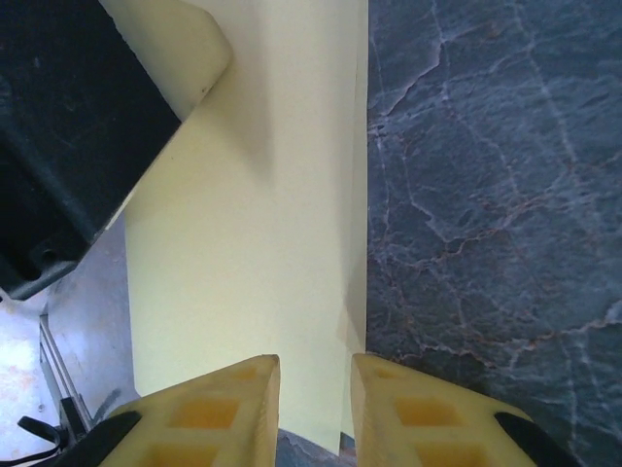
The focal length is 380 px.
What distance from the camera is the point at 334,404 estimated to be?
0.355 feet

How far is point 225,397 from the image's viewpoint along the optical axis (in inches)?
2.77

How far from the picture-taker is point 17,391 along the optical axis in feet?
1.913

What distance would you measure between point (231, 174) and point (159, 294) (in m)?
0.096

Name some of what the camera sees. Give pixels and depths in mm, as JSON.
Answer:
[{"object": "paper", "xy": [253, 243], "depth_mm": 132}]

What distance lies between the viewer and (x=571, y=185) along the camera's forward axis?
0.208ft

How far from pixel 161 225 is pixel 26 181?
0.350 feet

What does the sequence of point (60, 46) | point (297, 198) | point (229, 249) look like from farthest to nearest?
point (229, 249) > point (297, 198) > point (60, 46)

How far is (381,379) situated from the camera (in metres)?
0.075

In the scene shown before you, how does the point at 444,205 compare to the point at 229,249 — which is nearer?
the point at 444,205

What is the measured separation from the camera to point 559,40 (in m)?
0.064

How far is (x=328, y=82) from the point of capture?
103 mm

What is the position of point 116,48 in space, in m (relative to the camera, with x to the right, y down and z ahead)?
(-0.045, -0.041, 0.085)

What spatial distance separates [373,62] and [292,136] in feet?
0.109

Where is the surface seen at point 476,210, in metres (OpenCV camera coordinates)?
(0.032, -0.004, 0.075)

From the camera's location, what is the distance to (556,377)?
0.066m

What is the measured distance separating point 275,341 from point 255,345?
13 mm

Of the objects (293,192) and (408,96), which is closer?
(408,96)
